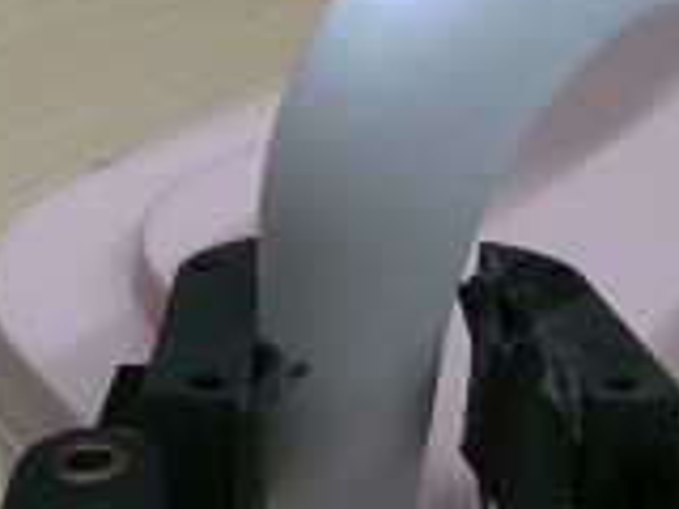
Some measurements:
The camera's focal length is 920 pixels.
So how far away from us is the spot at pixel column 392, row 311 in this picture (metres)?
about 0.081 metres

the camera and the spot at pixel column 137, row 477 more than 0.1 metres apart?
no

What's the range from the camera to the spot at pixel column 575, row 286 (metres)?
about 0.093 metres

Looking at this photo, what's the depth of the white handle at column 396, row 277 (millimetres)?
about 79 millimetres

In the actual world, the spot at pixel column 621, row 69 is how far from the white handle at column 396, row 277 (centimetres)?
about 14.9 centimetres

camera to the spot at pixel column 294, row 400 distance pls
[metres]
about 0.085 metres

